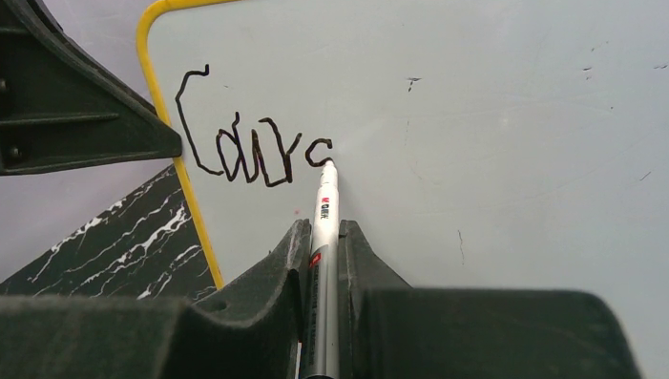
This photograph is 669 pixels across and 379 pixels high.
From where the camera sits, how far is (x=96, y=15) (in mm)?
470

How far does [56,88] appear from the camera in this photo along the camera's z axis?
0.639ft

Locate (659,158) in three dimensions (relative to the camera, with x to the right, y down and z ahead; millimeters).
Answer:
(137, -13, 168)

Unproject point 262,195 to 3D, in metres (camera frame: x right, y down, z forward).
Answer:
(-0.040, 0.003, 0.234)

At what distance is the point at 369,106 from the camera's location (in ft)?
0.632

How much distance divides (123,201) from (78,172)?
0.071m

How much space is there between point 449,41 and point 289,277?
4.96 inches

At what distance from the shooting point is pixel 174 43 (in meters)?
0.204

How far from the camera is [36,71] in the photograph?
18.9cm

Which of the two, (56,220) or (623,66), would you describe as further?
(56,220)

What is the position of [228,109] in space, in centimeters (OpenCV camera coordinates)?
(-5.4, -4.1, 21.4)

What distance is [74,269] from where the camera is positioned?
47.2 cm

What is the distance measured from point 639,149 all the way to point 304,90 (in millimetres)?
149

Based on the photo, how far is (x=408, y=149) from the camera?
0.197m

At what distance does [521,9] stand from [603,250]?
4.70 inches

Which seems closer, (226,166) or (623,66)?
(623,66)

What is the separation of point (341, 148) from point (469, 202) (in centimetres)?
6.9

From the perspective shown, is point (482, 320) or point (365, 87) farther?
point (365, 87)

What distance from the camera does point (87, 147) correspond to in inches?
8.30

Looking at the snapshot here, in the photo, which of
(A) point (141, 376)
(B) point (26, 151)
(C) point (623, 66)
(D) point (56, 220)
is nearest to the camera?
(A) point (141, 376)

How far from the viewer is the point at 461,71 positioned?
0.568ft

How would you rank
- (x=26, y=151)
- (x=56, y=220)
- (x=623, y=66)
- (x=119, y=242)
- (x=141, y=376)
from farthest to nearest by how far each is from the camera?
(x=56, y=220), (x=119, y=242), (x=26, y=151), (x=623, y=66), (x=141, y=376)

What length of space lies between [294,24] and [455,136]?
0.292 feet
